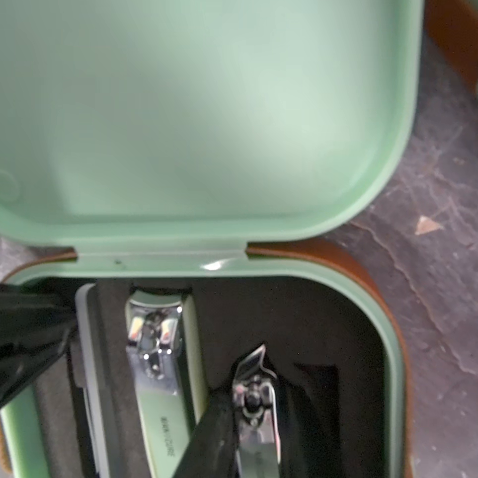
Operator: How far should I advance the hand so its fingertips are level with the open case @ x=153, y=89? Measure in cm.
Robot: 1.1 centimetres or so.
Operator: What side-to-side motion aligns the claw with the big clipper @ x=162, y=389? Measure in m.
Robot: Looks like 0.027 metres left.
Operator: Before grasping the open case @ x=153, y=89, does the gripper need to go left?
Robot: Yes.
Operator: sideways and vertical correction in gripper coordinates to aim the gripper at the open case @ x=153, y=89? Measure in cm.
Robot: Move the gripper 2.3 centimetres left and 8.0 centimetres up.
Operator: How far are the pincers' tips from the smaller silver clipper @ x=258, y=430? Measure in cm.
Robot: Around 0.7 centimetres, I'd say.
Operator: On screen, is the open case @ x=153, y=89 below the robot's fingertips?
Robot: No.
